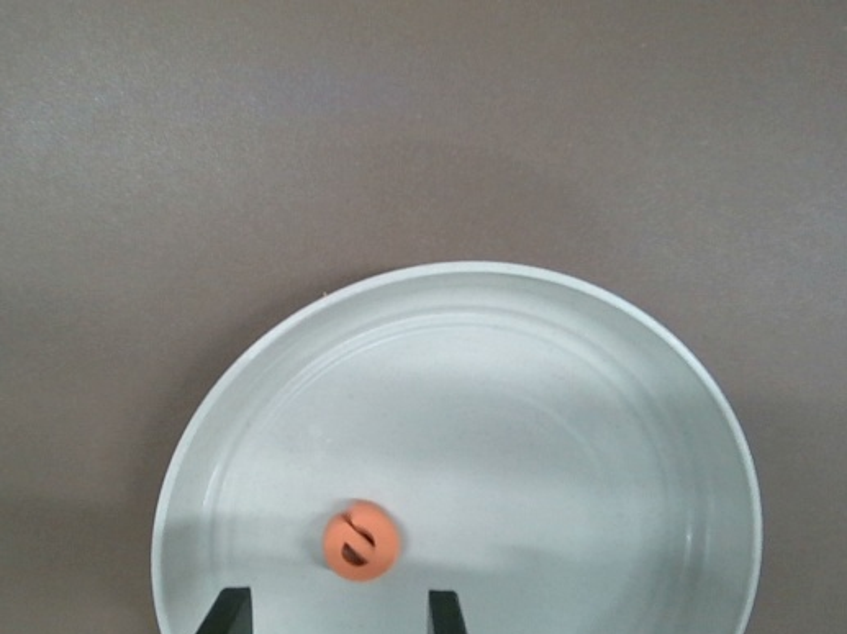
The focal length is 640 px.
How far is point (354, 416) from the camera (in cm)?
21.3
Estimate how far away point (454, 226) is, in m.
0.21
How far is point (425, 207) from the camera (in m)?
0.21
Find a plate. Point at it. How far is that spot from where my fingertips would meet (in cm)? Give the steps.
Where the fingertips would meet: pixel (342, 626), depth ≈ 16.4 cm
Plate: pixel (549, 449), depth ≈ 21.9 cm
Ahead = object depth - fingertip depth = 21.9 - 16.4 = 5.5 cm
Right of the fingertips ≈ 6.8 cm
Down from the fingertips ≈ -4.1 cm
Total distance = sqrt(ahead^2 + right^2 + down^2) = sqrt(5.5^2 + 6.8^2 + (-4.1)^2) = 9.7 cm
